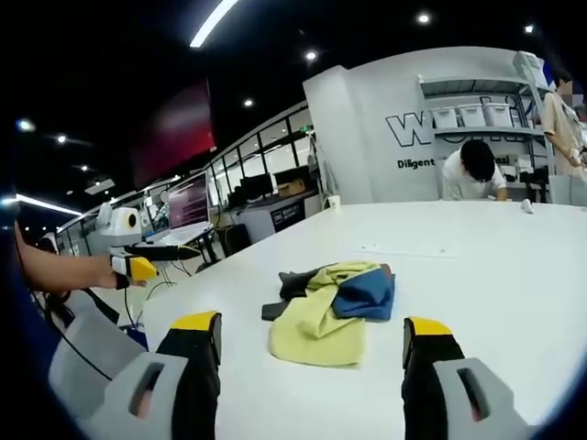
[INFO] pixel 449,289 vs pixel 315,390 nearer: pixel 315,390
[INFO] pixel 197,192 depth value: 29.6 inches
[INFO] pixel 370,220 camera distance: 31.5 inches
